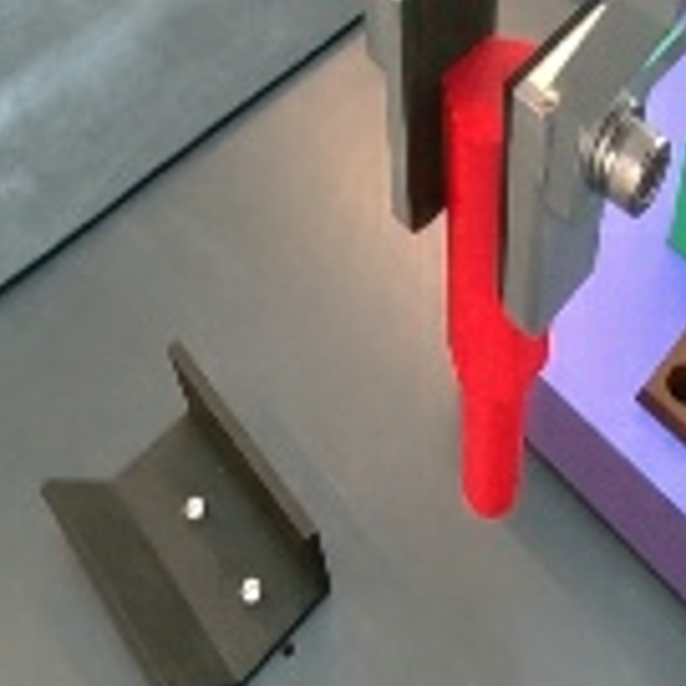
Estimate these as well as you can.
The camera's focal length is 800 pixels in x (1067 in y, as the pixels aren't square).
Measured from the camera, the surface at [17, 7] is 542 millimeters away.
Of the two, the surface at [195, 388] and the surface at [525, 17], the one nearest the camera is the surface at [195, 388].
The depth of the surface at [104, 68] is 559 millimeters.
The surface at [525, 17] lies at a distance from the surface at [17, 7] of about 353 millimeters.
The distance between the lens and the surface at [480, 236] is 141 millimeters.
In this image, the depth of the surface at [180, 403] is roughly 474 millimeters.
